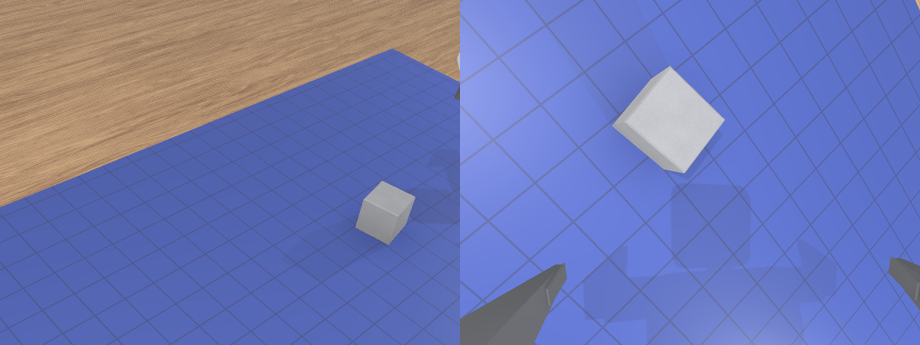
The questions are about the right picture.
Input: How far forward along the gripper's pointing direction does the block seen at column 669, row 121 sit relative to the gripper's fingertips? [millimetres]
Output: 86mm
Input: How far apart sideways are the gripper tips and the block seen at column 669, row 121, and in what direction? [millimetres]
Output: Left 24mm
